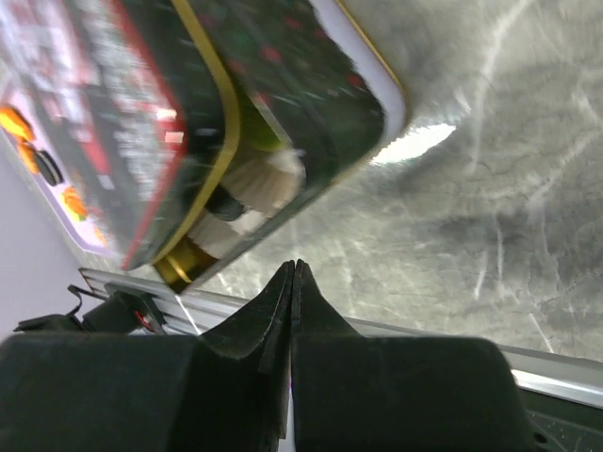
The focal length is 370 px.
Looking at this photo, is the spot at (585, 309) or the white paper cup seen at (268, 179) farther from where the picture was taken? the white paper cup seen at (268, 179)
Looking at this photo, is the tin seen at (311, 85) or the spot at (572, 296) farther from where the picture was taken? the spot at (572, 296)
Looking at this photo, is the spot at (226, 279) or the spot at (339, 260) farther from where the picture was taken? the spot at (226, 279)
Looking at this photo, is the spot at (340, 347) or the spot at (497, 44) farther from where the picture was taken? the spot at (497, 44)
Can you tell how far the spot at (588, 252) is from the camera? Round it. about 0.11 m
